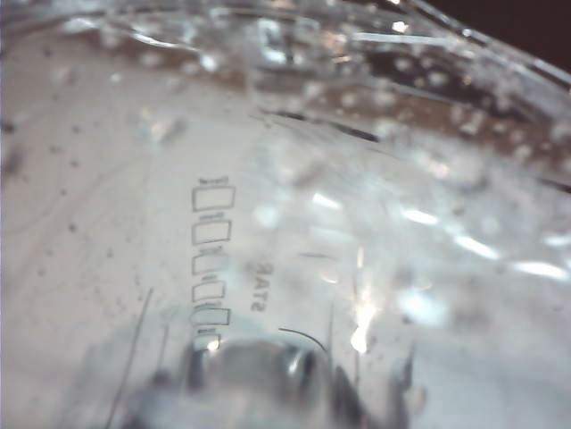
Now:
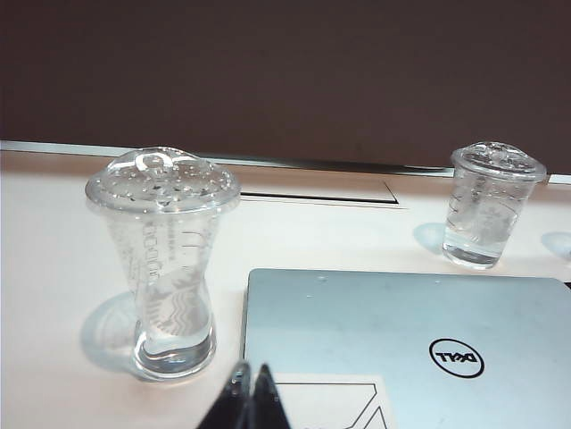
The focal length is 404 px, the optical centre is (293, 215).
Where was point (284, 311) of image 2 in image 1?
out of view
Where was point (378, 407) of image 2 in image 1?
out of view
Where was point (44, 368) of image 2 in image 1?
out of view
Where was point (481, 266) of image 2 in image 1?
out of view
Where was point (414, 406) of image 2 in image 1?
out of view
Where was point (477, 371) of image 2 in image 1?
out of view
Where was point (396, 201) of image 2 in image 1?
out of view
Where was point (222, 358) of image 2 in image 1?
out of view
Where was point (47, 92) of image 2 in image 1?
out of view
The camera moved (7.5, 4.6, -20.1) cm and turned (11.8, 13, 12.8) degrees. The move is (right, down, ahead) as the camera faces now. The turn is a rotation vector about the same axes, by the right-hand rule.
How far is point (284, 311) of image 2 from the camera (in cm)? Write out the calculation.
Match in image 1: out of view, so can't triangulate
Depth by eye ≈ 34.9 cm
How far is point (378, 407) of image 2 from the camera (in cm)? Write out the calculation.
Match in image 1: out of view, so can't triangulate
Depth by eye ≈ 26.9 cm
